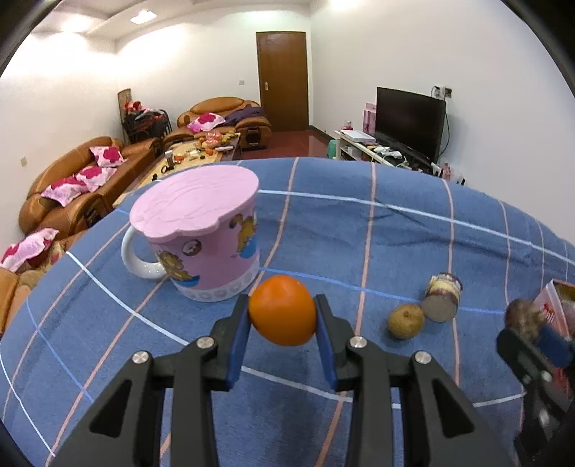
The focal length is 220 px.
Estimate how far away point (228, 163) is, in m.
0.299
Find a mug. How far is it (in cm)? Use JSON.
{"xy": [196, 219], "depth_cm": 12.1}
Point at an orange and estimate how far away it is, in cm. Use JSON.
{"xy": [280, 307], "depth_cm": 9.8}
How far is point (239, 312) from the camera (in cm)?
9.9
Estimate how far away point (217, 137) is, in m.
1.640
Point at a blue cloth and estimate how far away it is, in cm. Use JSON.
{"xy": [340, 208], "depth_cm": 21.4}
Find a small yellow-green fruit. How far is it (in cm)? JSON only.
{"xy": [406, 322], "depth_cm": 12.5}
